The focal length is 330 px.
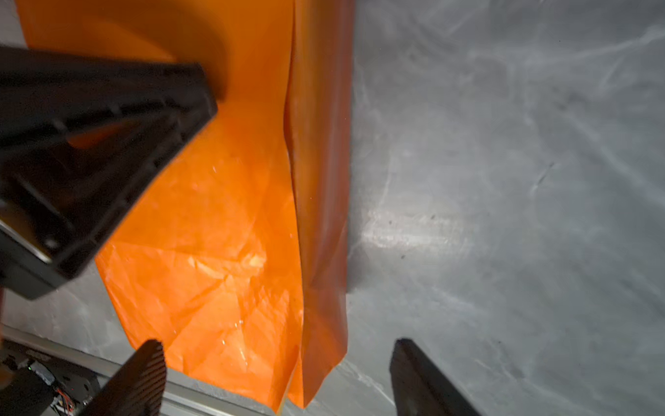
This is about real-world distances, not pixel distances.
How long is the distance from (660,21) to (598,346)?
0.16 m

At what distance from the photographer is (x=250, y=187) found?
13.3 centimetres

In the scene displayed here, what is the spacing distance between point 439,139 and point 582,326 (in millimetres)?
128

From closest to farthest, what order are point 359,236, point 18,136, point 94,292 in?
point 18,136, point 359,236, point 94,292

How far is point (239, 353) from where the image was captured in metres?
0.17

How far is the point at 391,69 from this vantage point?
0.17 meters

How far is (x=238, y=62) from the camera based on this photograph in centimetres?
11.4

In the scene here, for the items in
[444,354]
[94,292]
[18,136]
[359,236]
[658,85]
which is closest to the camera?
[18,136]

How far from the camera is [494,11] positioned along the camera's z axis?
0.510 ft

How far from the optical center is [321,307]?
168 mm

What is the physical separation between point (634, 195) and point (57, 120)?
0.24m

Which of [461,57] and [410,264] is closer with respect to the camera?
[461,57]

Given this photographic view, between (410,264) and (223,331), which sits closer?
(223,331)

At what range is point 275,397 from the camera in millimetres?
171

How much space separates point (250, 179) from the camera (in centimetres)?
13.2

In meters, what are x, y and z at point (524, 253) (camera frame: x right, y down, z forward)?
(0.102, 0.021, 0.205)

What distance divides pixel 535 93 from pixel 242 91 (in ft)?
0.45

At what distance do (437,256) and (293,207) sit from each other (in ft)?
0.38

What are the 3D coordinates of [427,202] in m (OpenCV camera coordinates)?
(0.052, -0.004, 0.202)

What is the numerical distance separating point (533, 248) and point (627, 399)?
10.4 cm

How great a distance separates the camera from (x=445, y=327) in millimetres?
238

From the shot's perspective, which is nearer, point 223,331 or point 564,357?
point 223,331

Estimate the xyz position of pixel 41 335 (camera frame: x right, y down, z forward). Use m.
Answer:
(-0.379, 0.156, 0.390)
